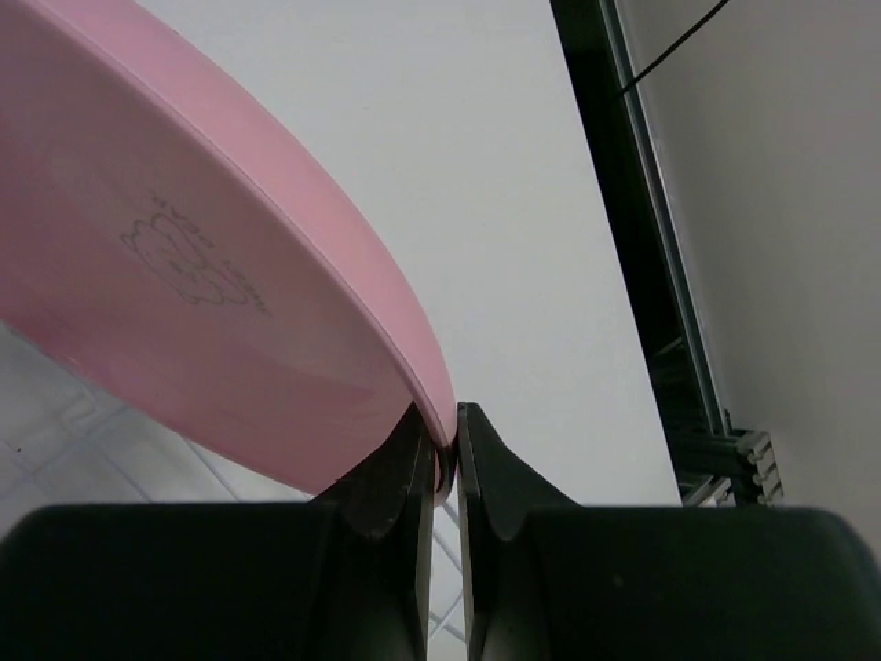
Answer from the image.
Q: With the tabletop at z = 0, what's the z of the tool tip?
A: 22.2 centimeters
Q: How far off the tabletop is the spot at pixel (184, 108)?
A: 26.3 centimeters
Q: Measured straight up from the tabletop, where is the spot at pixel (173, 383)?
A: 10.6 centimeters
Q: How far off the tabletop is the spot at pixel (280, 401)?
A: 14.2 centimeters
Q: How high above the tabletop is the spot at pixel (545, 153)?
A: 0.0 centimeters
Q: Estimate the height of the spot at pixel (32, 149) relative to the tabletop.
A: 17.9 centimeters
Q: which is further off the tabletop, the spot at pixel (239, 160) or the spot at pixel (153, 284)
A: The spot at pixel (239, 160)
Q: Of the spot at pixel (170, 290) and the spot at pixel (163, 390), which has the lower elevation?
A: The spot at pixel (163, 390)
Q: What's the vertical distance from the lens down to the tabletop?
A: 34.6 centimeters
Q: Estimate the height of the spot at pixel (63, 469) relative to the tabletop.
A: 0.0 centimeters
